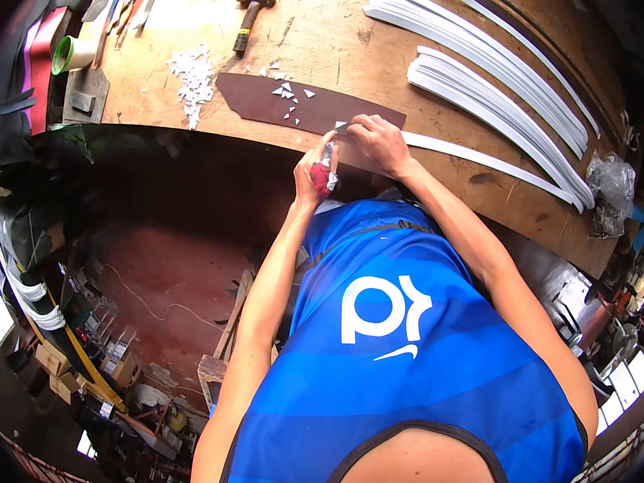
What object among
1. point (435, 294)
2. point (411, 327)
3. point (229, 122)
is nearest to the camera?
point (411, 327)

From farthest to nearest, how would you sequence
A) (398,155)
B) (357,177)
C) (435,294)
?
1. (357,177)
2. (398,155)
3. (435,294)

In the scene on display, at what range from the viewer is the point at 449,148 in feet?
1.560

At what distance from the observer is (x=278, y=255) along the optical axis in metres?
0.403

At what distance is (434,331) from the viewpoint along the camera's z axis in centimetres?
22.5

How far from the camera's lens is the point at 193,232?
1.425 m

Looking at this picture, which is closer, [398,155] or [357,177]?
[398,155]

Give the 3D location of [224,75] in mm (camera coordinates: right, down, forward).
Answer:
(-213, -360, 420)

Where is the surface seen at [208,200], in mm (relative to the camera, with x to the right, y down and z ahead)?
(-680, -246, 1357)

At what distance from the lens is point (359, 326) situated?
247 millimetres

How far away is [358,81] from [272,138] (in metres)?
0.219

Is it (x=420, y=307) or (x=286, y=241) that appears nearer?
(x=420, y=307)

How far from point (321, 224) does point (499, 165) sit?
1.523 feet

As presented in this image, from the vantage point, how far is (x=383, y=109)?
0.448 m

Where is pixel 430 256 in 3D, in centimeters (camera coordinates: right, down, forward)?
(15.3, 2.1, 32.7)

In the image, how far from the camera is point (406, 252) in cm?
32.1

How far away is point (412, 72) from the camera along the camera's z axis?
0.397m

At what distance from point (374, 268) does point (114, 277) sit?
7.326 ft

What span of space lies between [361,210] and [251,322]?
29.1cm

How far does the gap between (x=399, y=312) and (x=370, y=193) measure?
3.485 ft

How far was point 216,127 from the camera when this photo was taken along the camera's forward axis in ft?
1.567

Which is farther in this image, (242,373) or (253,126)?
(253,126)

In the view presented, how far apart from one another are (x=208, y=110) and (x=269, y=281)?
1.325ft
